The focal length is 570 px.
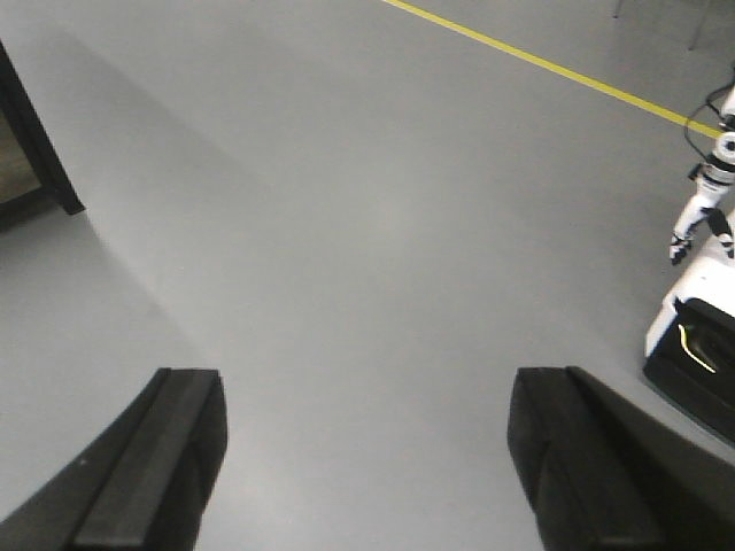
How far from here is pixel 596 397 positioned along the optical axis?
11.6 centimetres

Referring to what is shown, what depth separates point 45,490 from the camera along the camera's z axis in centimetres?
8.9

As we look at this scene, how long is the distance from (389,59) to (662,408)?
172.1cm

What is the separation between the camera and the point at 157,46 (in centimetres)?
244.8

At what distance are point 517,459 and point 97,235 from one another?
1.685 metres

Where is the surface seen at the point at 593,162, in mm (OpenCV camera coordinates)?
(741, -312, 1872)

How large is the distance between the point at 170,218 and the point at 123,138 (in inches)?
19.31

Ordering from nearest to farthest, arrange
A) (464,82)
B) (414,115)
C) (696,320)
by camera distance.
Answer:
(696,320), (414,115), (464,82)

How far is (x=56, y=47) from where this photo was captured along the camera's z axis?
2.432 m

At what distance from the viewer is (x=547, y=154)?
6.257 ft

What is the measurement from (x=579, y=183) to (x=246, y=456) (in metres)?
1.284

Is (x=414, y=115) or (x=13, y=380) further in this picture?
(x=414, y=115)

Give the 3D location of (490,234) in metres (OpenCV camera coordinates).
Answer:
(0.355, -0.064, 1.628)

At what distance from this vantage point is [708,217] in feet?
3.685

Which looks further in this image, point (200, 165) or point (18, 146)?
point (200, 165)

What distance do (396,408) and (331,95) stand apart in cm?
134.4

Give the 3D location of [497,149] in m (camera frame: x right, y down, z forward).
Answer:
(0.441, -0.364, 1.922)

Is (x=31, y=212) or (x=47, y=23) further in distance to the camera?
(x=47, y=23)

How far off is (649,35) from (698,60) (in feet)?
0.895

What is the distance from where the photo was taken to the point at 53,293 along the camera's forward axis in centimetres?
146.0

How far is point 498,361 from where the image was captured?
1325mm

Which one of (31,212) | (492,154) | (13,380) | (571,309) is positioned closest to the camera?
(13,380)

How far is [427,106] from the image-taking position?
6.956ft
